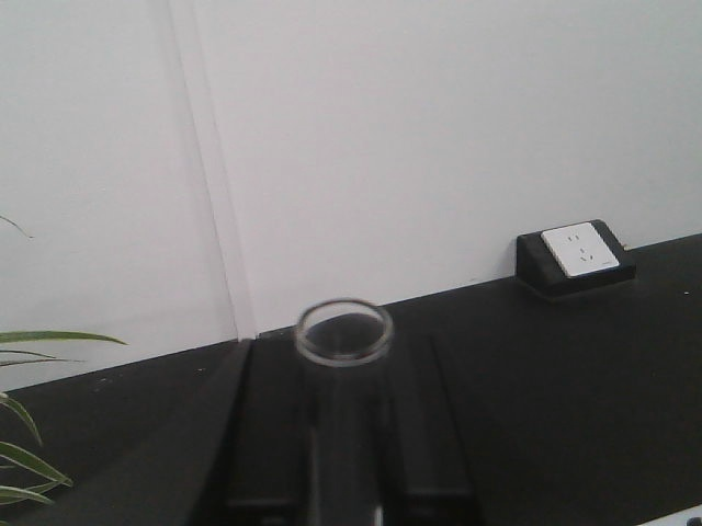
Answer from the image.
Need depth of the spot at <611, 246> from the camera. Answer: 0.832 m
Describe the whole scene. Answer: A dark surface runs along a plain white wall, with a black box holding a white socket panel at the right and narrow plant leaves at the left edge. In the foreground, a blurry dark gripper-like shape extends up from the bottom, with a pale ring at its top. Part of a white object shows in the bottom right corner.
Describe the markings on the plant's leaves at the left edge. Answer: The long, narrow leaves have lengthwise stripes, with pale and darker green bands.
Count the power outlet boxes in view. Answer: One.
Of the two, the spot at <146, 423> and the spot at <353, 138>, which is closest to the camera? Answer: the spot at <146, 423>
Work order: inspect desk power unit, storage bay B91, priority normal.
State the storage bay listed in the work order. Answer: Bay B91.
what is distance of the white socket @ <581, 250> to the camera Answer: 0.824 m
